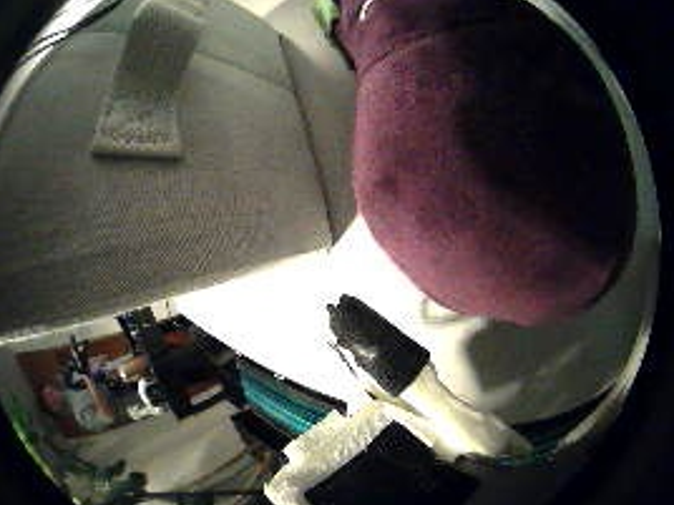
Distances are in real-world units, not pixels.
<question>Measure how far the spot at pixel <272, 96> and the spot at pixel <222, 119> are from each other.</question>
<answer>4.8 cm</answer>
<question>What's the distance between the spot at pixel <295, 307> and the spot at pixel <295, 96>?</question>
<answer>15.5 cm</answer>
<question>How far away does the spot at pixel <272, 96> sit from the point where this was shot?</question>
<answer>8.4 cm</answer>
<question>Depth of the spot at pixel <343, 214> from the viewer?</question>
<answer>11.0 cm</answer>
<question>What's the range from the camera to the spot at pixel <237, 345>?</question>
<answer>18.9 cm</answer>
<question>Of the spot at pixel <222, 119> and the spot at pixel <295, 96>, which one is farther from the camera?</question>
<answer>the spot at pixel <295, 96></answer>
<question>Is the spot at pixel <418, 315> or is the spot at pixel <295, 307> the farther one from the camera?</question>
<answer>the spot at pixel <295, 307></answer>
